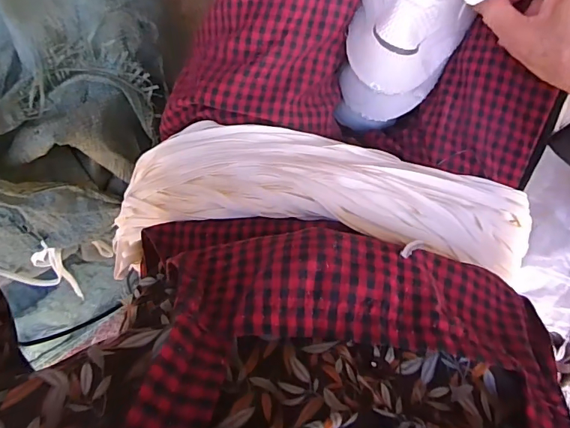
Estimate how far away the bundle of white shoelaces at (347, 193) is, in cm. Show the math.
Endpoints: (121, 203), (529, 205)
Physical size ≈ 37.0 cm
Size in pixels = √((529 − 121)² + (205 − 203)²) = 408 px
Focal length ≈ 440 px
Depth = focal length × physical size ÷ size in pixels = 440 × 37.0 ÷ 408 = 39.9 cm
